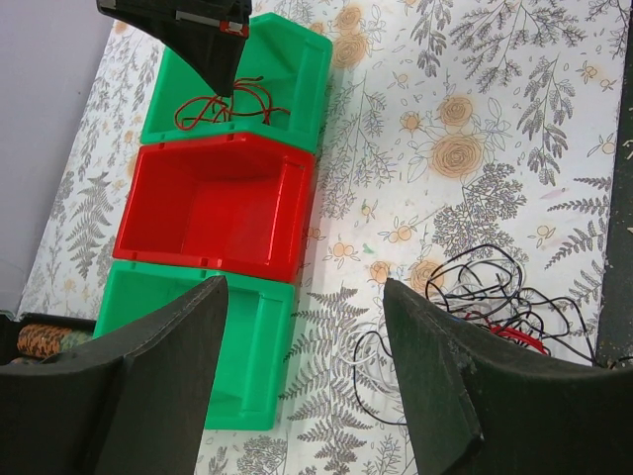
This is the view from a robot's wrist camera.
Prompt: What is the remaining forward travel for the fingers to reach the green tray near x=249, y=373? I need it in centimeters. A rough figure will do. Answer in JSON.
Response: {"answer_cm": 4}

Prompt: Which way, and how far, should the hand shift sideways to be centered on the red tray near x=223, y=202? I need it in centimeters. A rough figure will do. Answer in JSON. Positive means right.
Response: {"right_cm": -10}

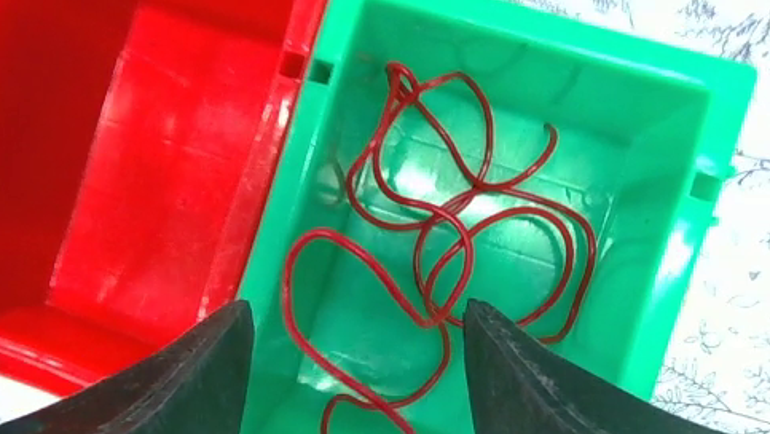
Prompt: What is the remaining forward travel for the fingers to reach the green tray near x=646, y=114? I need it in centimeters. A rough figure will do. Answer in JSON.
Response: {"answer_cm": 8}

Prompt: Which way, and how far, should the hand shift sideways to be centered on the green tray near x=646, y=114? I need it in centimeters. A rough figure will do. Answer in JSON. Count right as positive.
Response: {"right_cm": 9}

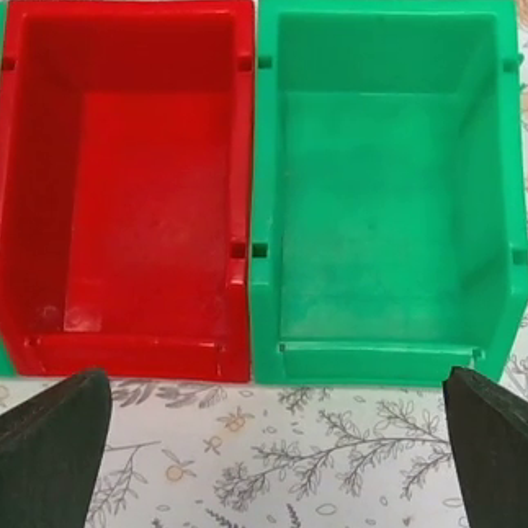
Prompt: What is the remaining forward travel for the fingers to reach the green tray near x=388, y=267? I need it in centimeters. A rough figure will do. Answer in JSON.
Response: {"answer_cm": 16}

Prompt: Which way, and how far, should the hand shift sideways to be centered on the red tray near x=115, y=250? I need it in centimeters. A rough figure will do. Answer in JSON. Use signs: + is right.
Response: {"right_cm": -9}

